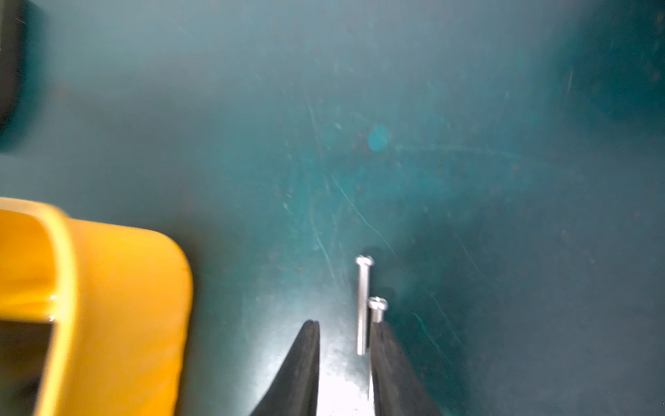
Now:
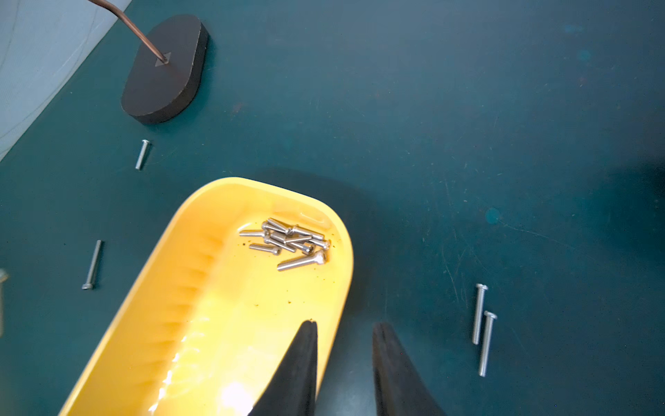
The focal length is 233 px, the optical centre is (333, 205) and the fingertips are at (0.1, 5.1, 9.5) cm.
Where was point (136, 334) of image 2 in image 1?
out of view
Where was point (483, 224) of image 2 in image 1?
[366, 155]
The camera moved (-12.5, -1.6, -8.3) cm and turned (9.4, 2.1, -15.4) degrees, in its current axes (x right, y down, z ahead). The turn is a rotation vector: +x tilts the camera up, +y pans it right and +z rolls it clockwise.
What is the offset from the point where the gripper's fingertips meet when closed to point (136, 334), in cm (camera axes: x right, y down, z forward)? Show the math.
Same point in image 1: out of view, so can't triangulate
Depth: about 20.0 cm
Right of the camera: about -17.0 cm
Down from the camera: about 10.3 cm
From the fingertips = (right, down, depth) - fingertips = (-17.0, 10.3, 20.0) - (0.1, 5.1, 9.5) = (-17.1, 5.2, 10.5) cm
Would closing now pinch that exact spot? no
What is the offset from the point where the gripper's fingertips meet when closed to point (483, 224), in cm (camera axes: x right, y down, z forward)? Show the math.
Same point in image 1: (366, 155)
Lens distortion: small
Without the rotation = (366, 155) rotated by (-9.4, -2.1, 15.4) degrees = (364, 203)
Disparity in x = 364 - 483 = -119 px
Pixels from centre = 364 - 333 = 31 px
Depth = (focal length * move right - pixels from centre * move ahead) / disparity = (233 * (-12.5) - 31 * (-8.3)) / (-119) = (-2912.5 - (-257.3)) / (-119) = -2655.2 / (-119) = 22.3 cm
Right of the camera = (x - centre x) * depth / focal length = (483 - 333) * 22.3 / 233 = 14.4 cm
Down from the camera = (y - centre y) * depth / focal length = (224 - 205) * 22.3 / 233 = 1.8 cm
From the fingertips = (right, down, depth) - fingertips = (14.4, 1.8, 22.3) - (0.1, 5.1, 9.5) = (14.3, -3.3, 12.8) cm
Would closing now pinch that exact spot? no
